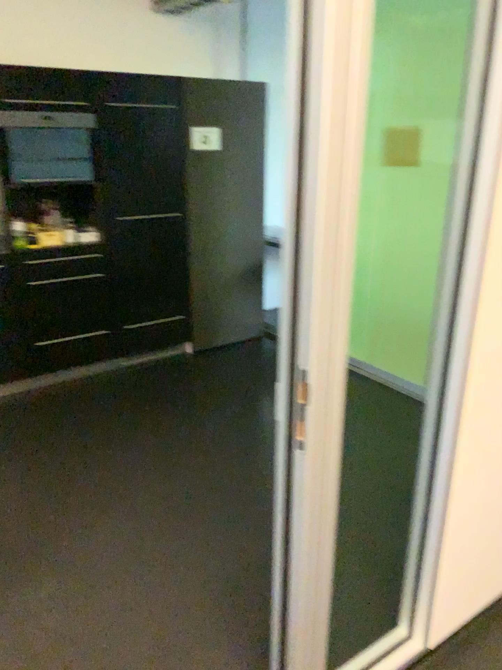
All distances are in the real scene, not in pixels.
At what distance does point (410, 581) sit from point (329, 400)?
0.91 m

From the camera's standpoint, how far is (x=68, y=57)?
141 inches

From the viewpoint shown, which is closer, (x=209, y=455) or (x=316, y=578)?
(x=316, y=578)

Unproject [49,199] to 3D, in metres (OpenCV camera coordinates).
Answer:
(-1.34, -0.86, 3.70)

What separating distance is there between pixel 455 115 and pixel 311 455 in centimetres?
248

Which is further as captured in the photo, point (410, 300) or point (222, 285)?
point (222, 285)

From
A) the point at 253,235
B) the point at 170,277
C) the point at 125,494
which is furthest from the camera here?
the point at 253,235

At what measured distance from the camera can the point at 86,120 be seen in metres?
3.21

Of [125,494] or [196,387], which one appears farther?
[196,387]

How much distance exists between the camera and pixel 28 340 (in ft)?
11.1

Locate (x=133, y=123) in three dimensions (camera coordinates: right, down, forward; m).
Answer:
(-0.71, -1.25, 3.38)

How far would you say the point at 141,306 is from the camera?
3.75m

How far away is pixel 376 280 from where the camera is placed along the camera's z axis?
365cm

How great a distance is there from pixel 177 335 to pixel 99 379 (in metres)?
0.64

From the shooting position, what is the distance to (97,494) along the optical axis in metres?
2.51

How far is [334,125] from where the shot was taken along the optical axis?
0.93 meters

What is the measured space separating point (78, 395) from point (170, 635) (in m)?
1.93

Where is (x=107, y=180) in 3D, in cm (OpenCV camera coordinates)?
(-88, -90, 339)

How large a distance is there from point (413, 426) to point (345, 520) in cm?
96

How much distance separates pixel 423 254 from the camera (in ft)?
11.0

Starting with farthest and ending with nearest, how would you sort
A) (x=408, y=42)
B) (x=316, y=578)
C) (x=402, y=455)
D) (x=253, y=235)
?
(x=253, y=235) > (x=408, y=42) > (x=402, y=455) > (x=316, y=578)

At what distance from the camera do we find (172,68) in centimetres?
400

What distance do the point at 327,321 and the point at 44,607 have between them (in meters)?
1.56
